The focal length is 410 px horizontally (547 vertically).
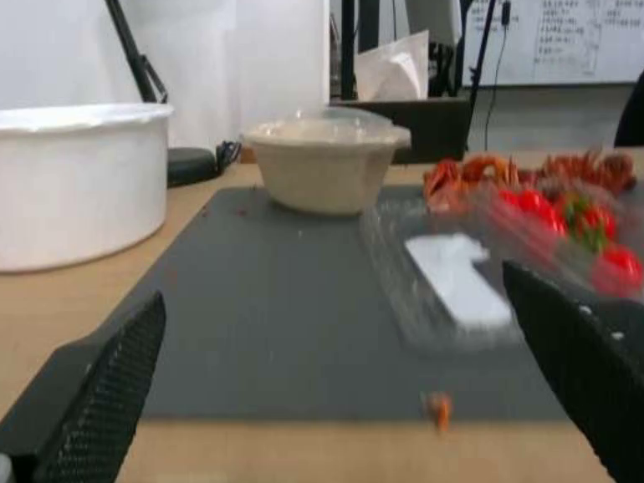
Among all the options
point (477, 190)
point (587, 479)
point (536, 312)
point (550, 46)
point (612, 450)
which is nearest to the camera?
point (612, 450)

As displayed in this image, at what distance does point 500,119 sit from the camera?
279.0 centimetres

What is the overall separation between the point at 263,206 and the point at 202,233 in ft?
0.314

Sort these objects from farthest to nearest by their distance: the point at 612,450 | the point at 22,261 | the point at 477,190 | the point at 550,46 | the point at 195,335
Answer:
the point at 550,46, the point at 477,190, the point at 22,261, the point at 195,335, the point at 612,450

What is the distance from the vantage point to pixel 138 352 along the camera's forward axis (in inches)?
3.89

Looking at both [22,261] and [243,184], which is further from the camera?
[243,184]

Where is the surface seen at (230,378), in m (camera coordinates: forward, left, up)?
(0.211, 0.048, -0.054)

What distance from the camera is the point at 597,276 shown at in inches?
9.98

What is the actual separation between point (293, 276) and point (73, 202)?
0.189 metres

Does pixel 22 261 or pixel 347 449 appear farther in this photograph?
pixel 22 261

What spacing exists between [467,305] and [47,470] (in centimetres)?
23.8

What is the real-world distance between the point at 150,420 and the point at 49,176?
0.206 metres

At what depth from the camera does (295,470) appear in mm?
161

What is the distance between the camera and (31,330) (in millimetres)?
258

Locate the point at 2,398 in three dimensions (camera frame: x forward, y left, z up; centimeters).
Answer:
(20.3, 17.1, -6.3)

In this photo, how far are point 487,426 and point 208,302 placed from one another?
0.598ft

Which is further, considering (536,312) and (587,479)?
(587,479)

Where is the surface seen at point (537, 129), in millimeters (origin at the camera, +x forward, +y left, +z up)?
(2819, -1438, 564)

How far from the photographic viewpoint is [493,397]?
0.647 feet

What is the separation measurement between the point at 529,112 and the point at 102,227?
2962 mm

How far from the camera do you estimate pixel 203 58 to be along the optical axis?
0.747 metres

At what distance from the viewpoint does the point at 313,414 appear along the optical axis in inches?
7.44

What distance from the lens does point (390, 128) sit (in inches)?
17.58
